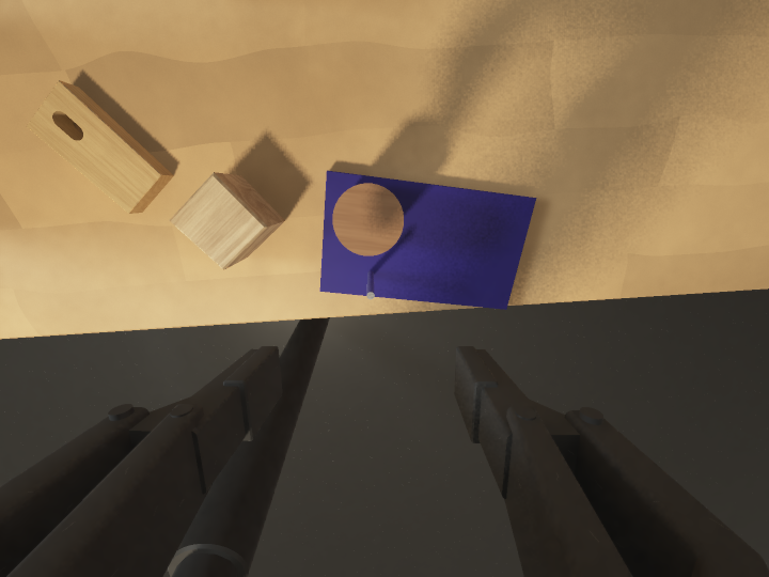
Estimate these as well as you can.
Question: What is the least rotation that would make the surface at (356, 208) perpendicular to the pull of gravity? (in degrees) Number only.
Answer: 0

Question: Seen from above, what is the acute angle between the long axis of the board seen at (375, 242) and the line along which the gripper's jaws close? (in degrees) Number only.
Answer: 8

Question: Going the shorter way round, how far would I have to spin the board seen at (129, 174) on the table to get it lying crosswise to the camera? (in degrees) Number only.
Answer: 48

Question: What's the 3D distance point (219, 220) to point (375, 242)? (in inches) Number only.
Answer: 4.1

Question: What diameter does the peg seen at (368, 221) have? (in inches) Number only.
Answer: 1.7

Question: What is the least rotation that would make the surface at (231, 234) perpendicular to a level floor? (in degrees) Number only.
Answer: 90

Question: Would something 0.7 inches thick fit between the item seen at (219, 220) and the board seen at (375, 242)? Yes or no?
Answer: Yes.

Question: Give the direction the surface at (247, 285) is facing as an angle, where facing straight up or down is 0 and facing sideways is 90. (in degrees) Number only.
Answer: 0

